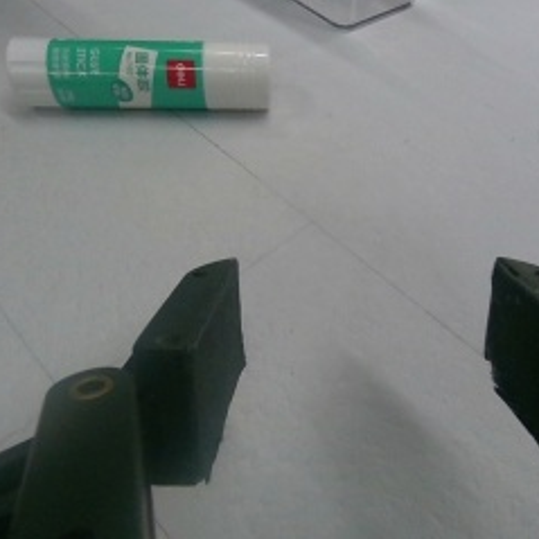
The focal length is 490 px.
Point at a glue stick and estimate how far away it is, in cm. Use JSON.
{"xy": [75, 73], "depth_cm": 18.0}
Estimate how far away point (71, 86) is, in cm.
18.3
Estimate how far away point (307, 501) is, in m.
0.120
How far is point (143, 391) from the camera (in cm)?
7.0
